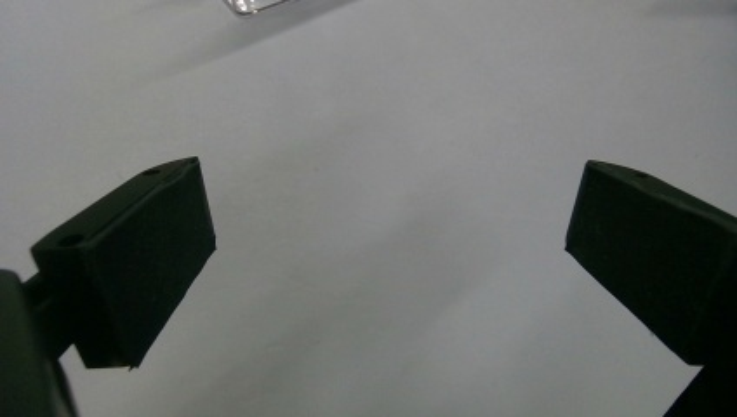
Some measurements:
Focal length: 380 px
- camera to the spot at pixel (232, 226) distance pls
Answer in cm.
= 17.0
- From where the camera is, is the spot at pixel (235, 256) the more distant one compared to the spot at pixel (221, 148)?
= no
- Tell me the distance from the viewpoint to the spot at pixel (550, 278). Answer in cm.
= 16.9
